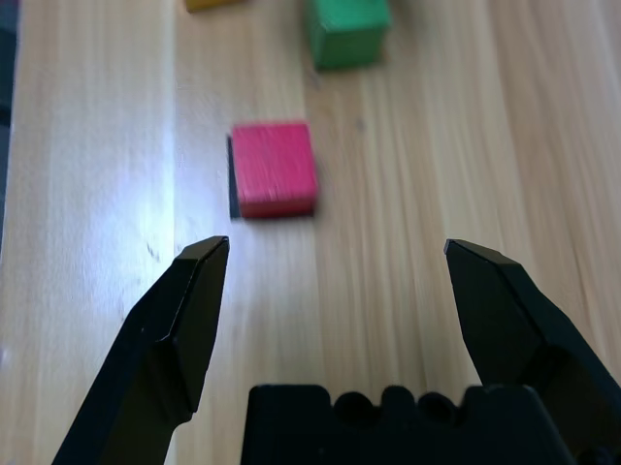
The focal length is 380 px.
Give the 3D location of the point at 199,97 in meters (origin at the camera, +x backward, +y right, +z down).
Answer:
(-0.239, -0.066, -0.085)

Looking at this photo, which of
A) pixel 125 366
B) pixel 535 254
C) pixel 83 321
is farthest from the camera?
pixel 535 254

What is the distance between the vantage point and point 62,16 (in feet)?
0.784

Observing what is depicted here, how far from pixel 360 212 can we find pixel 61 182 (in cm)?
17.5

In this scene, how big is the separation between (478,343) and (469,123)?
194mm

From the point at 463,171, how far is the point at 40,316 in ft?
0.857

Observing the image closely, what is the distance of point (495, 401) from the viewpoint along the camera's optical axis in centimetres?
6.0

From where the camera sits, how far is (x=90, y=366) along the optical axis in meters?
0.198

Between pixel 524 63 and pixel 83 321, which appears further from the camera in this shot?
pixel 524 63

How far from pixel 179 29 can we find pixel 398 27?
14.9 centimetres

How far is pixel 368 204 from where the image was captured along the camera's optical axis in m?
0.236

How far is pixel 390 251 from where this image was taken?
23.1cm

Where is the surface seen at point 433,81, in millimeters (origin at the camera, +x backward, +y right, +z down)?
(-261, 87, -103)

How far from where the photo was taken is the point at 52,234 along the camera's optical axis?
0.211 metres

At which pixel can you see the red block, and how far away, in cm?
(274, 168), 19.5 cm

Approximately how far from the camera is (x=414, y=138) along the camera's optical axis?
25.0 cm

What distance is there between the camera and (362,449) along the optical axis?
0.178 feet

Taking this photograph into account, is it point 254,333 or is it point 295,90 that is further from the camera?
point 295,90
